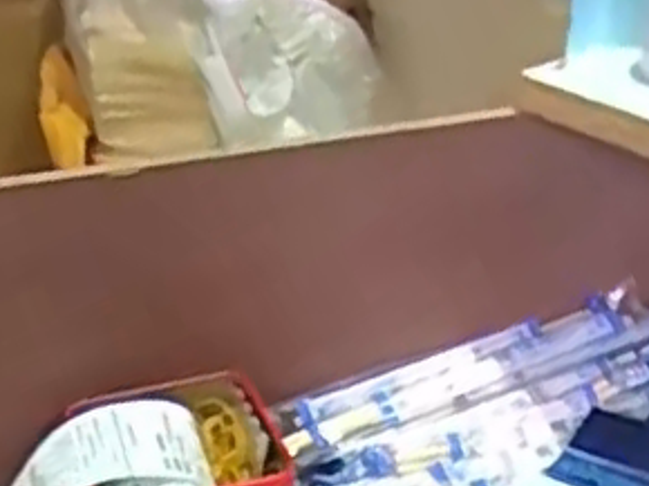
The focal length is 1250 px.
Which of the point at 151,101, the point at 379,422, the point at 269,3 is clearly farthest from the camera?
the point at 151,101

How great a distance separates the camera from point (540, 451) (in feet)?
2.156

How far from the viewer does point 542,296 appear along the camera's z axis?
2.389 feet

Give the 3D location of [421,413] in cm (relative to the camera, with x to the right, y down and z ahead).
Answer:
(5.3, 9.2, 67.8)

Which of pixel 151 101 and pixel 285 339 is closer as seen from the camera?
pixel 285 339

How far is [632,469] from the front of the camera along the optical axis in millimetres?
648

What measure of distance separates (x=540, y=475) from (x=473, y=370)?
0.251ft

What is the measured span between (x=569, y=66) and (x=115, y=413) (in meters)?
0.289

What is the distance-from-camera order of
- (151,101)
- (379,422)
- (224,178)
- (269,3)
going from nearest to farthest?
(224,178)
(379,422)
(269,3)
(151,101)

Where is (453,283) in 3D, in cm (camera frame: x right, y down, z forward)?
(7.3, 2.3, 71.4)

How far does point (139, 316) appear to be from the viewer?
66.4cm

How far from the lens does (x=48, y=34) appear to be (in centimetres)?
204.1

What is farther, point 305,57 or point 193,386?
point 305,57

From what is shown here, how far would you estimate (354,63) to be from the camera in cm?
164.9

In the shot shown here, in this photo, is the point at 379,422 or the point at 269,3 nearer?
the point at 379,422

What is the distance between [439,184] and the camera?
664 millimetres

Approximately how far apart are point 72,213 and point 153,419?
10.8 centimetres

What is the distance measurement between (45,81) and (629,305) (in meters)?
1.196

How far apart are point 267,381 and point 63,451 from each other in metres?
0.147

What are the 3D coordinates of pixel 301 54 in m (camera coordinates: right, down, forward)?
(-0.030, -0.237, 1.590)

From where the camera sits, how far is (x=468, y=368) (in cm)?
69.5

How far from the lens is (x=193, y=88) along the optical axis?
1.748 m

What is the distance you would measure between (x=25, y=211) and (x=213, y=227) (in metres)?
0.096
